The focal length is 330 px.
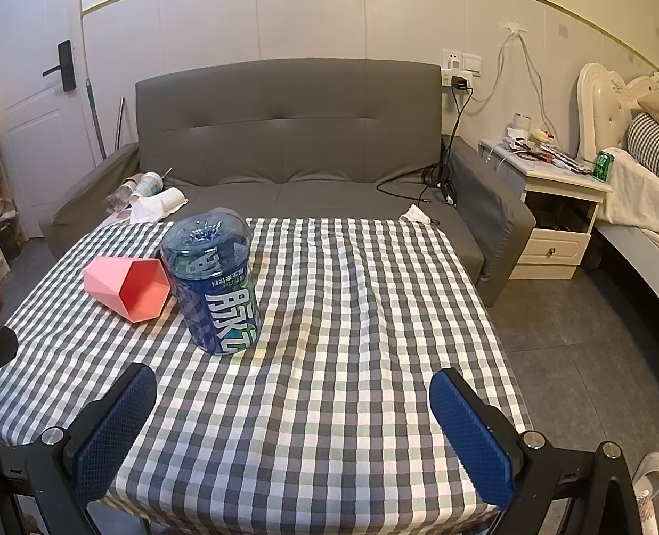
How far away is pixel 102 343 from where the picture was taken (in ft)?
0.871

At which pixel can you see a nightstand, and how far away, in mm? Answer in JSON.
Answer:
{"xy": [556, 203], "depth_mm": 1200}

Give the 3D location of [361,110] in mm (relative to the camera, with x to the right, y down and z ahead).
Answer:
(119, -537, 1035)

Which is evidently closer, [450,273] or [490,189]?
[450,273]

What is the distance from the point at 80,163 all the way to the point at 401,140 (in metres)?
1.461

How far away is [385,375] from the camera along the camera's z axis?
253 millimetres

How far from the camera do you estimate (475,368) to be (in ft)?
0.857

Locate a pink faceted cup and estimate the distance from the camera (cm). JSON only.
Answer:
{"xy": [128, 288], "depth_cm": 26.6}

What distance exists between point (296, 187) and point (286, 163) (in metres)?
0.106

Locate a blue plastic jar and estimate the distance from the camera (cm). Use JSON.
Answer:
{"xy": [213, 282], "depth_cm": 22.4}

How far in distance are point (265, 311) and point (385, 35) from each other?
1145mm

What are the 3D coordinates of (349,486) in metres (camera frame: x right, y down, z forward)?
(0.017, 0.143, 0.181)

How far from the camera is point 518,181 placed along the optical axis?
0.966 metres

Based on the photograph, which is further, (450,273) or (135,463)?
(450,273)

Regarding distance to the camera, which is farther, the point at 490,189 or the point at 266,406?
the point at 490,189

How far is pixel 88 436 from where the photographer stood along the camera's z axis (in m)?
0.055

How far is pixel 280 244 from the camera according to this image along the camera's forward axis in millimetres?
414

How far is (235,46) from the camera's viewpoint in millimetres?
986

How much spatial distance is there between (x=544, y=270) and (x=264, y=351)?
1.276 meters

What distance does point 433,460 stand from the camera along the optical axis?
0.195 metres
